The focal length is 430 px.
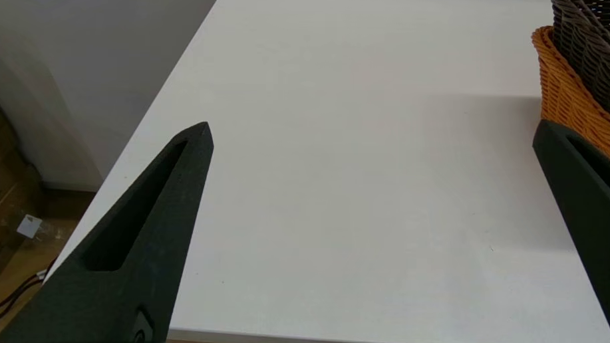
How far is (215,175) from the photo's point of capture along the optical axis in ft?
1.26

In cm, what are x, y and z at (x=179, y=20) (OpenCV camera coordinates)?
(-22.2, -27.0, 77.7)

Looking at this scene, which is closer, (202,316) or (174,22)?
(202,316)

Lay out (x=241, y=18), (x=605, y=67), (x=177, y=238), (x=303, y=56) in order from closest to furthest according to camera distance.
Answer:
(x=177, y=238) → (x=605, y=67) → (x=303, y=56) → (x=241, y=18)

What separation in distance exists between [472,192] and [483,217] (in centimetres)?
2.9

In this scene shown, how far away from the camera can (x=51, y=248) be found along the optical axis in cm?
118.3

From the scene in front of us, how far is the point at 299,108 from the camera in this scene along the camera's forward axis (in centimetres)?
44.9

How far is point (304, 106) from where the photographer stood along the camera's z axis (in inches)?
17.77

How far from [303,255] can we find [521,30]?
481 millimetres

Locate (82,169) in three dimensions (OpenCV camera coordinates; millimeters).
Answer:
(-564, -6, 1157)

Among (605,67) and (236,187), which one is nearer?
(605,67)

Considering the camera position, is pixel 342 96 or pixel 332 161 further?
pixel 342 96

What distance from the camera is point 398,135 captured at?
41.9cm

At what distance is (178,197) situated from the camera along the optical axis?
0.09 m

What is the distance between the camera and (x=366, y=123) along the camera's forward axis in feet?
1.42

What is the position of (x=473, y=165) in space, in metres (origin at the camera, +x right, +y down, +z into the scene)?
(0.159, -0.006, 0.390)

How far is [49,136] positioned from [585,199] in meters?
1.19

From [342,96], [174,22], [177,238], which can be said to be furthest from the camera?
[174,22]

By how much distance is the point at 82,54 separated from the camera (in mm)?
866

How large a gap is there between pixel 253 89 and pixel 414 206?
0.22 metres

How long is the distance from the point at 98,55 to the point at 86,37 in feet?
0.13

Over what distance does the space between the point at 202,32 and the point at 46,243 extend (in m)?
0.91

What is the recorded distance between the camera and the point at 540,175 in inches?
14.95
